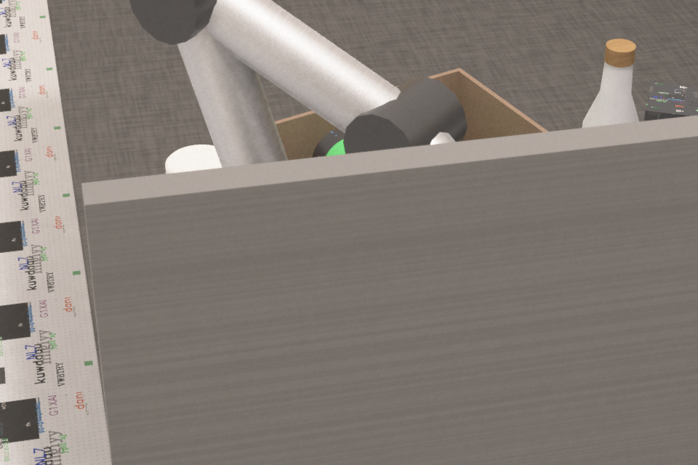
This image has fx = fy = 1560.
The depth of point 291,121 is 1.7 m.
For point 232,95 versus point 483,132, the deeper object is point 483,132.
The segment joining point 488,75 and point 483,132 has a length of 0.3 m.
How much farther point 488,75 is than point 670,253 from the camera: 1.2 m.
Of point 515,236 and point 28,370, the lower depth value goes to point 515,236.
